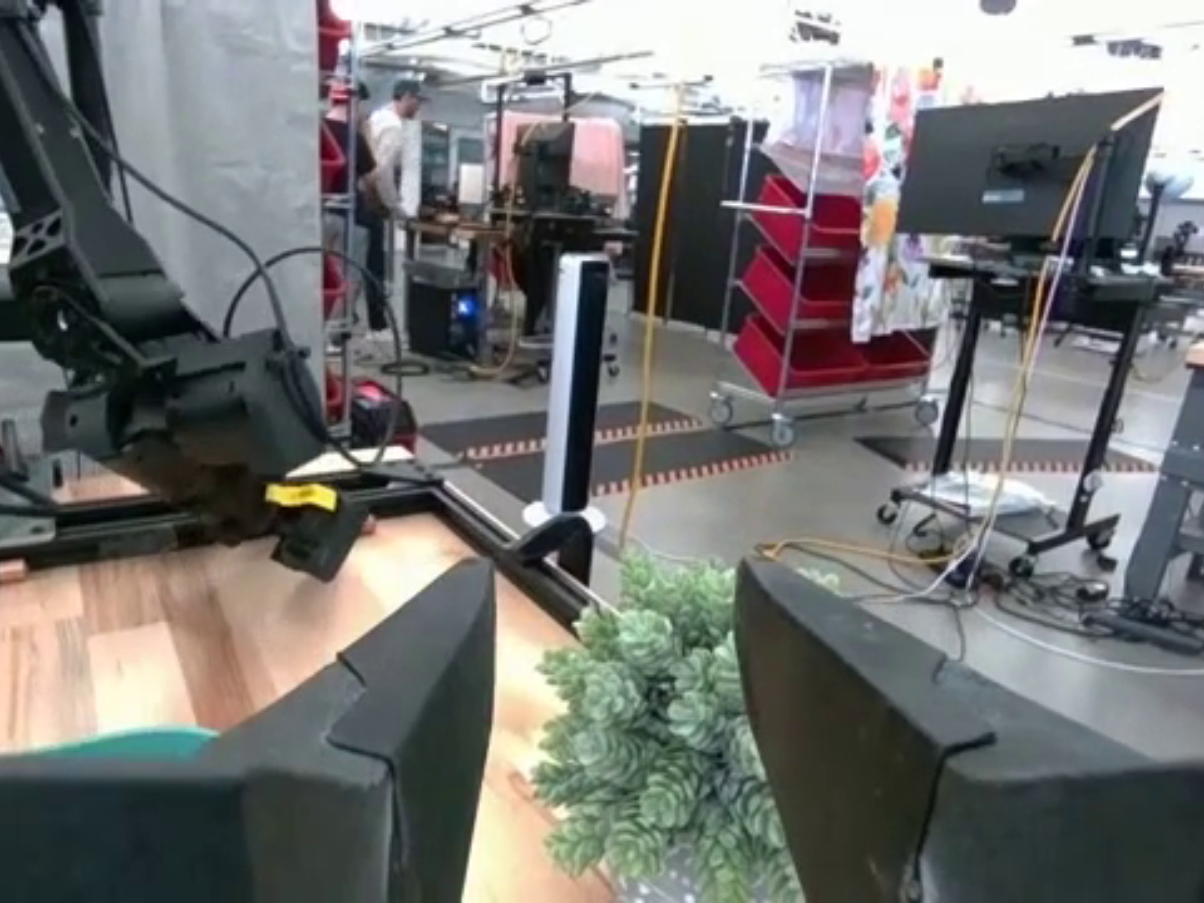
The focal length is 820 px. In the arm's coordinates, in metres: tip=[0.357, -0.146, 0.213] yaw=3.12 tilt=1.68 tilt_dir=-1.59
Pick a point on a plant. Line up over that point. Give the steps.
Plant: at (653, 773)
Spot straight below the gripper: below the picture
Gap right in the picture ≈ 0.034 m
Gap up in the picture ≈ 0.126 m
Picture right, in the arm's axes = (cos(yaw), sin(yaw)) = (cos(3.12), sin(3.12)) = (-1.000, 0.022)
Picture up, in the arm's axes = (-sin(yaw), cos(yaw)) = (-0.022, -1.000)
Move = gap right × picture right + gap up × picture up = 0.034 × (-1.000, 0.022) + 0.126 × (-0.022, -1.000) = (-0.037, -0.125) m
New position = tip + move = (0.357, -0.146) + (-0.037, -0.125) = (0.320, -0.271) m
Distance to move = √((-0.037)² + (-0.125)²) = 0.130 m
Lined up before the move (within 0.02 m)? 0.130 ≥ 0.02, so no
